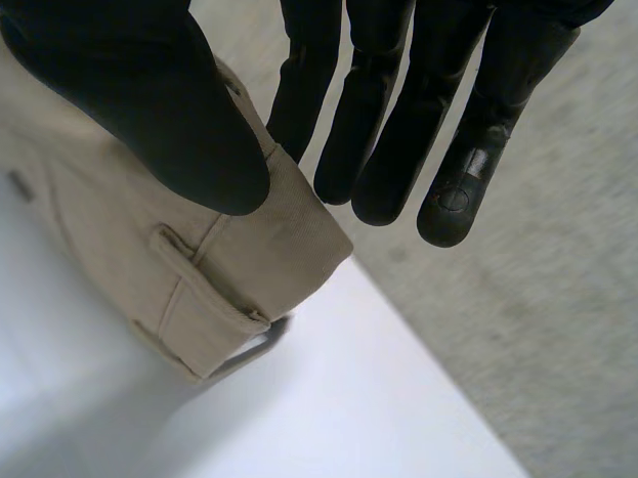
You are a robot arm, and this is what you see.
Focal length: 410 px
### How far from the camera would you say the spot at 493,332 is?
around 25.5 inches

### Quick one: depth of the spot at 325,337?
around 21.3 inches

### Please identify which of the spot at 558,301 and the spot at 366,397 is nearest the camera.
the spot at 366,397

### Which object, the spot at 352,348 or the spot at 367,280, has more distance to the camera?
the spot at 367,280

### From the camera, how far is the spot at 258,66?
around 30.3 inches

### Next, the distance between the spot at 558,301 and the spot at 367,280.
around 11.6 inches

